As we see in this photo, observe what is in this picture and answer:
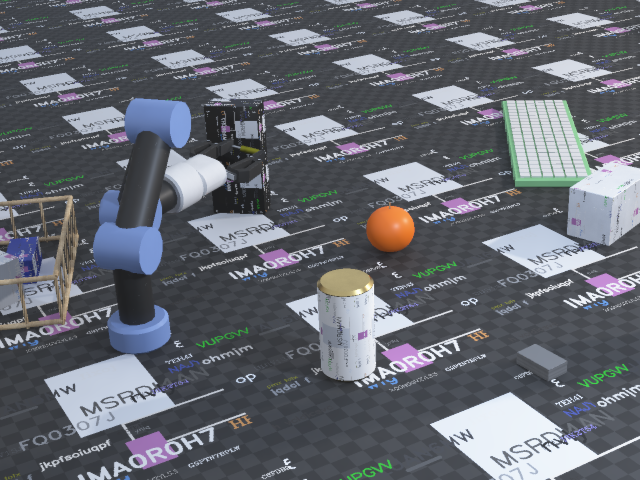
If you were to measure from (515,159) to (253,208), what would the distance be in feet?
1.581

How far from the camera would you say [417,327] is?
1.337m

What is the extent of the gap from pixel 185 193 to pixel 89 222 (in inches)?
12.28

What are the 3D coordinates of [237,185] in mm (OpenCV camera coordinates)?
(-133, -88, 1674)

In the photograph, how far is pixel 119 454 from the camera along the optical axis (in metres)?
1.120

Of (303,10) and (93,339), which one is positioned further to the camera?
(303,10)

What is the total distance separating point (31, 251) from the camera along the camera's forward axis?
59.38 inches

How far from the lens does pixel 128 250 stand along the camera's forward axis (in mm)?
1250

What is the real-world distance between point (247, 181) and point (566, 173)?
0.569 meters

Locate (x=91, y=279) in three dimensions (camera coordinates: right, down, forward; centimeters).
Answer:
(-33.2, 5.7, 150.4)

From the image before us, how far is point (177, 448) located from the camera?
3.691 ft

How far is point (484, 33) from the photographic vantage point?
2686 millimetres

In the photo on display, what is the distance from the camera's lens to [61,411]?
1.199 m

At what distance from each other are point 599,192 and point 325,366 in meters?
0.538

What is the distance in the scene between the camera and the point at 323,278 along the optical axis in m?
1.208

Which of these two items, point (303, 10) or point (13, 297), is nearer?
point (13, 297)

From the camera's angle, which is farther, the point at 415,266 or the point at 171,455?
the point at 415,266
